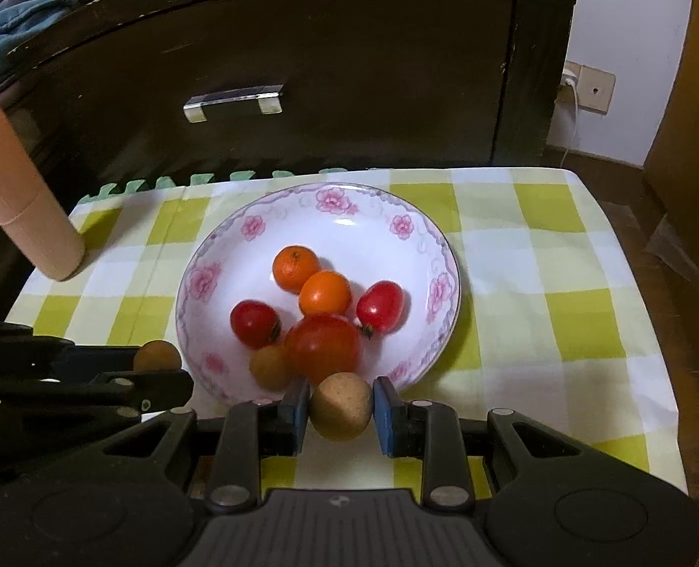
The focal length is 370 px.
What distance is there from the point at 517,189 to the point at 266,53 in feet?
0.778

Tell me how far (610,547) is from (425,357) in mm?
157

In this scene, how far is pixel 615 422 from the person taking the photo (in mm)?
178

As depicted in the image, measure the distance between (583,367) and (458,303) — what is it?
10.0cm

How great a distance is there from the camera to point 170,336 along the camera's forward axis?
0.817 feet

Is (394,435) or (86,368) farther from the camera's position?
(86,368)

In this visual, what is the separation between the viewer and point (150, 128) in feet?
1.020

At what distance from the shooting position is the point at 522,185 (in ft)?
0.971

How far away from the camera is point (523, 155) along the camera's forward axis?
0.296 meters

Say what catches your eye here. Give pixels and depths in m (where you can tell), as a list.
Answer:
- checked yellow-and-white tablecloth (561,261): 0.250 m
- ribbed pink cylinder (15,191)
- clear drawer handle (233,103)
- tan round fruit (341,405): 0.125 m

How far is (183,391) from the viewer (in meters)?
0.139

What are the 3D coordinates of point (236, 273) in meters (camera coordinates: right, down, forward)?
(-0.081, -0.007, 0.262)

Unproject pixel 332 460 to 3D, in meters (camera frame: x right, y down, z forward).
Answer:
(-0.009, 0.099, 0.194)

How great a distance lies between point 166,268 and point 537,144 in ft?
1.108

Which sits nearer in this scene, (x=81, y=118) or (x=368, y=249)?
(x=368, y=249)

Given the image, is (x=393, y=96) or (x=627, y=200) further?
(x=627, y=200)

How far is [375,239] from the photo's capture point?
269 mm

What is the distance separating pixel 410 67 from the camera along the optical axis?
25.2 cm
